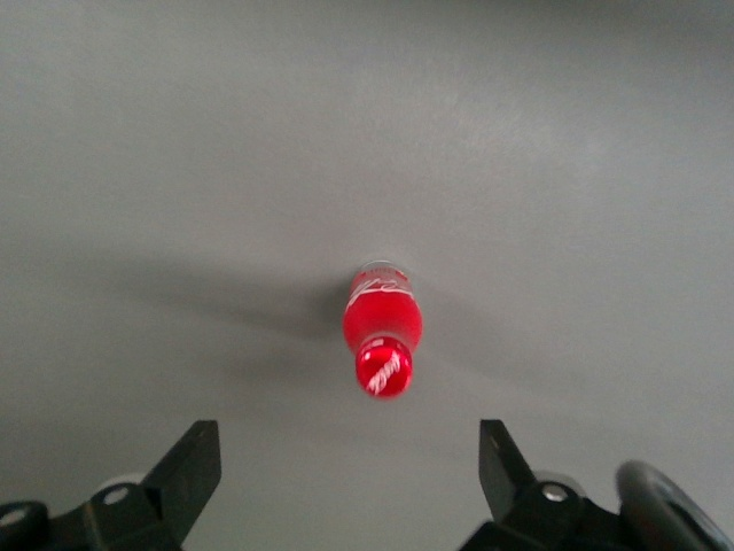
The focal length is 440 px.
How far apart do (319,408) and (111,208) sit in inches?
9.74

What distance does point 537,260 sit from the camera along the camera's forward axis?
0.380 m

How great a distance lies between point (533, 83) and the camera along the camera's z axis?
35.5cm

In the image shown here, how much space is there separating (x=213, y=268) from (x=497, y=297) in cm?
24.6

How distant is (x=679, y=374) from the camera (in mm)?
400

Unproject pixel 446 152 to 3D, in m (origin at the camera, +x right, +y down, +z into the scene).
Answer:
(0.061, -0.102, 0.364)

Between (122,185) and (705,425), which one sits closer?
(122,185)

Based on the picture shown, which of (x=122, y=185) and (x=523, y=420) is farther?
(x=523, y=420)

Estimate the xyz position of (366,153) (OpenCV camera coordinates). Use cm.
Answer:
(-0.5, -10.1, 36.3)

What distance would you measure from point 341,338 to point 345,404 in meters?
0.063

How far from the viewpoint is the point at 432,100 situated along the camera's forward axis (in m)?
0.357

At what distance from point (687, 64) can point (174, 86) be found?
16.29 inches

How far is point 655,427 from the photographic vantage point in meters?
0.409

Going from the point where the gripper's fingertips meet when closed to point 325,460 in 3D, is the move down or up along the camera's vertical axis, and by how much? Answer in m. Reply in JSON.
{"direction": "down", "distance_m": 0.118}

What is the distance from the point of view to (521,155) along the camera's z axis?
1.198 ft

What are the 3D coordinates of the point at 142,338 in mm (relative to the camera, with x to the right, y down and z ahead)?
(-202, 55, 387)

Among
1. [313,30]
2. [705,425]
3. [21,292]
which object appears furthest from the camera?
[705,425]

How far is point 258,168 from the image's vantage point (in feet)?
1.195

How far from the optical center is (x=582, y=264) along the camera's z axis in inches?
15.01

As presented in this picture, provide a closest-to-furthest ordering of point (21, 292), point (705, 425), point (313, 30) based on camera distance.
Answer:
point (313, 30), point (21, 292), point (705, 425)

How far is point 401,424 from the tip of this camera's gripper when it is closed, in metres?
0.264

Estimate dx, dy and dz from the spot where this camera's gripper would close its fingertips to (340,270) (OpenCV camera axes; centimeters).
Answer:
(-1.8, -5.8, 22.4)

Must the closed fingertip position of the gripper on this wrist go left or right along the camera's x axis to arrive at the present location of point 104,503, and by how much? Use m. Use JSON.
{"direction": "left", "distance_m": 0.050}

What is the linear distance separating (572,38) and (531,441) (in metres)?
0.349

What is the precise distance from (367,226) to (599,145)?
0.669 feet

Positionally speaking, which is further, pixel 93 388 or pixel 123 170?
pixel 93 388

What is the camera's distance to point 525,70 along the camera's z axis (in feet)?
1.161
